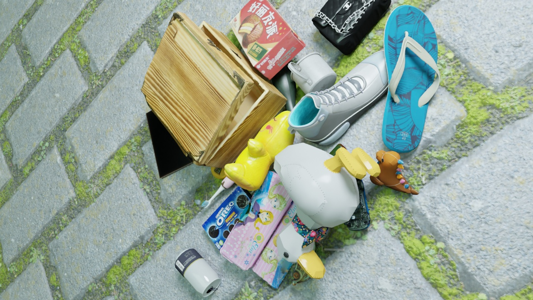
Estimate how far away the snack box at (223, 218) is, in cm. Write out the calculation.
Endpoints: (248, 192), (210, 239)
True span ≈ 14.8 cm
Span in the image = √((248 - 210)² + (239 - 192)²) = 60 px
Focal length ≈ 380 px
Distance = focal length · true span / span in the image = 380 · 14.8 / 60 = 93.7 cm
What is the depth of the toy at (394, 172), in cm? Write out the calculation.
Endpoints: (370, 179), (417, 191)
True span ≈ 9.6 cm
Span in the image = √((417 - 370)² + (191 - 179)²) = 49 px
Distance = focal length · true span / span in the image = 380 · 9.6 / 49 = 74.4 cm
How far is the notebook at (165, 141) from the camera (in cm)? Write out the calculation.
Endpoints: (147, 112), (176, 171)
True span ≈ 18.7 cm
Span in the image = √((176 - 147)² + (171 - 112)²) = 66 px
Distance = focal length · true span / span in the image = 380 · 18.7 / 66 = 107.7 cm
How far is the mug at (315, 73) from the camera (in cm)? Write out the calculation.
Endpoints: (300, 59), (326, 89)
True span ≈ 8.8 cm
Span in the image = √((326 - 300)² + (89 - 59)²) = 40 px
Distance = focal length · true span / span in the image = 380 · 8.8 / 40 = 83.6 cm
